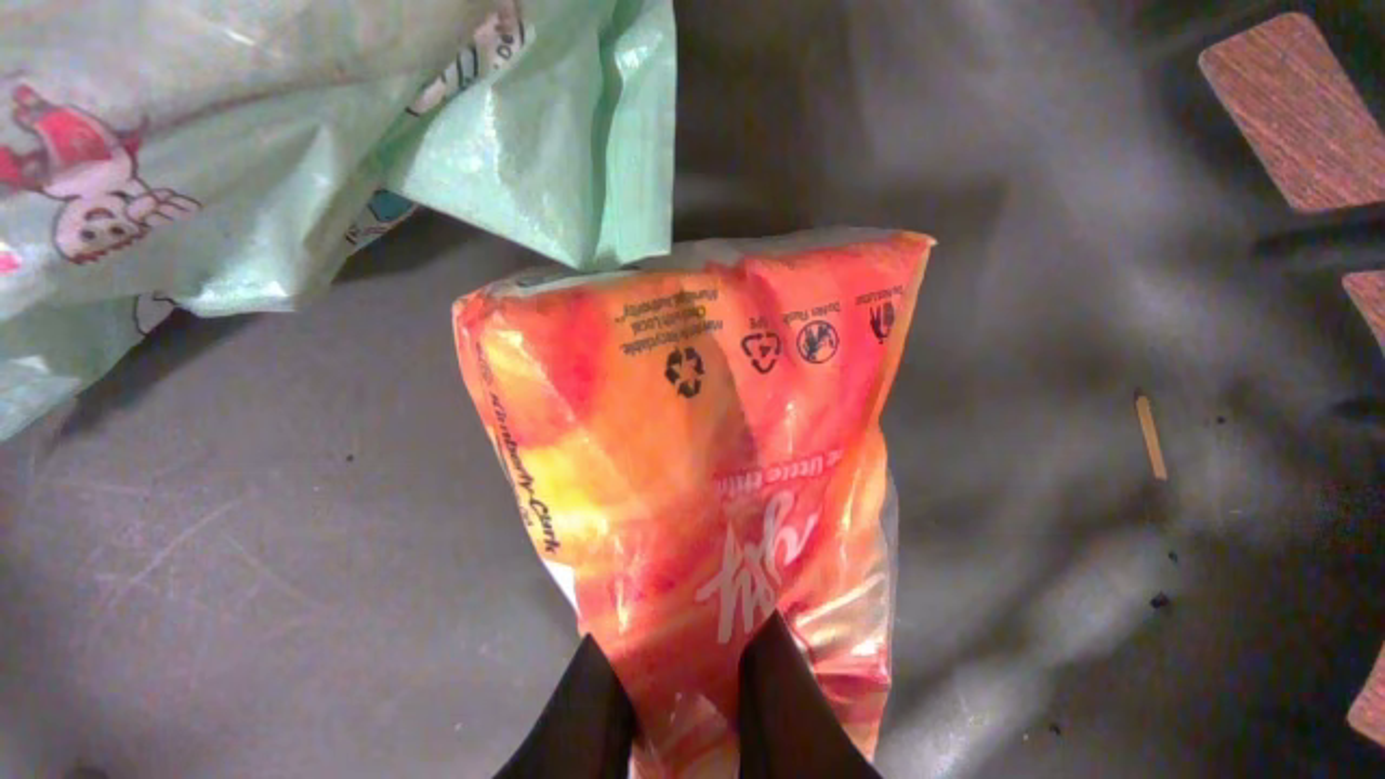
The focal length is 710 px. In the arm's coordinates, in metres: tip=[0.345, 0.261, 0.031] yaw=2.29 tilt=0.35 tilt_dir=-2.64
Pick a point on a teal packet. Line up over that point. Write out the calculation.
Teal packet: at (223, 148)
Spot straight below the gripper: (682, 602)
Error right in the picture ≈ -0.046 m
Error up in the picture ≈ 0.059 m
Picture right, in the arm's axes = (cos(yaw), sin(yaw)) = (cos(2.29), sin(2.29)) = (-0.659, 0.752)
Picture up, in the arm's axes = (-sin(yaw), cos(yaw)) = (-0.752, -0.659)
Move = error right × picture right + error up × picture up = -0.046 × (-0.659, 0.752) + 0.059 × (-0.752, -0.659) = (-0.014, -0.073) m
New position = tip + move = (0.345, 0.261) + (-0.014, -0.073) = (0.331, 0.188) m
Length of the move = √((-0.014)² + (-0.073)²) = 0.074 m
Lined up already (within 0.02 m)? 0.074 ≥ 0.02, so no
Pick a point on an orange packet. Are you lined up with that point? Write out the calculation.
Orange packet: at (680, 388)
Spot straight below the gripper: (682, 602)
Error right in the picture ≈ -0.002 m
Error up in the picture ≈ 0.037 m
Picture right, in the arm's axes = (cos(yaw), sin(yaw)) = (cos(2.29), sin(2.29)) = (-0.659, 0.752)
Picture up, in the arm's axes = (-sin(yaw), cos(yaw)) = (-0.752, -0.659)
Move = error right × picture right + error up × picture up = -0.002 × (-0.659, 0.752) + 0.037 × (-0.752, -0.659) = (-0.027, -0.026) m
New position = tip + move = (0.345, 0.261) + (-0.027, -0.026) = (0.318, 0.235) m
Length of the move = √((-0.027)² + (-0.026)²) = 0.037 m
Lined up (within 0.02 m)? 0.037 ≥ 0.02, so no
